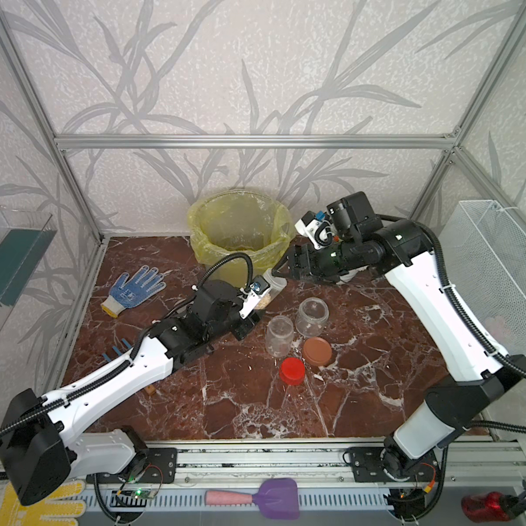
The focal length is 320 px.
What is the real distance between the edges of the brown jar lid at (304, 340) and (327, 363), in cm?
8.7
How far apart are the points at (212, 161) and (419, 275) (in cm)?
75.3
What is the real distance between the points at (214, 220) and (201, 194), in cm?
20.8
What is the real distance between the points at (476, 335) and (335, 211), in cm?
27.3
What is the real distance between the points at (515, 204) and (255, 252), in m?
0.65
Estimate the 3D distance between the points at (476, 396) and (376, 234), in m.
0.25
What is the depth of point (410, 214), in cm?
119.3
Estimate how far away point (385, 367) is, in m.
0.91
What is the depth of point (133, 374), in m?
0.48
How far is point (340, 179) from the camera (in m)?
1.09
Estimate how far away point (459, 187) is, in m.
0.98
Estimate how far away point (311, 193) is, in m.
1.14
